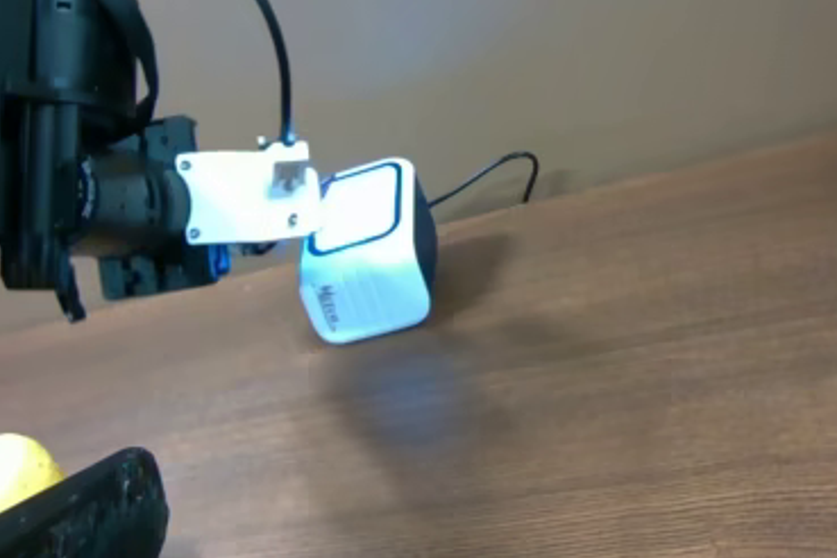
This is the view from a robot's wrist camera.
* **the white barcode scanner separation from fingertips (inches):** 16.6
